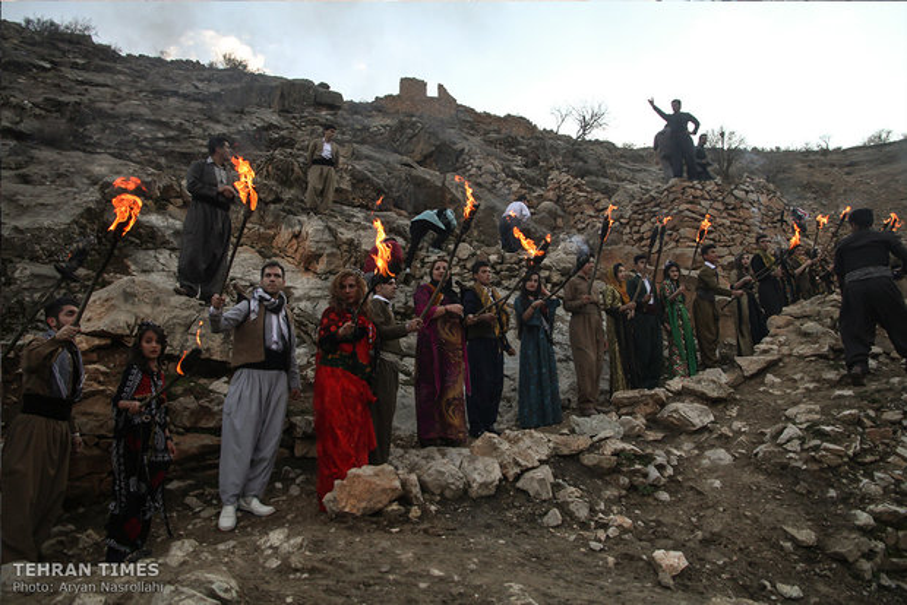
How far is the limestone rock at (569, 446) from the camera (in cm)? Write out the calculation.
Edge pixels: (552, 444), (592, 443)
Physical size ≈ 33.1 cm
Size in pixels = √((592 − 552)² + (444 − 443)²) = 40 px
Focal length ≈ 500 px
Depth = focal length × physical size / size in pixels = 500 × 33.1 / 40 = 413.8 cm
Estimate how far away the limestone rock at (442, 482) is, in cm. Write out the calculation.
Edge pixels: (418, 479), (465, 480)
Physical size ≈ 32.6 cm
Size in pixels = √((465 − 418)² + (480 − 479)²) = 47 px
Depth = focal length × physical size / size in pixels = 500 × 32.6 / 47 = 346.8 cm
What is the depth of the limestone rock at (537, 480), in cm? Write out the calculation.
Edge pixels: (515, 482), (554, 482)
Physical size ≈ 27.6 cm
Size in pixels = 554 − 515 = 39 px
Depth = focal length × physical size / size in pixels = 500 × 27.6 / 39 = 353.8 cm
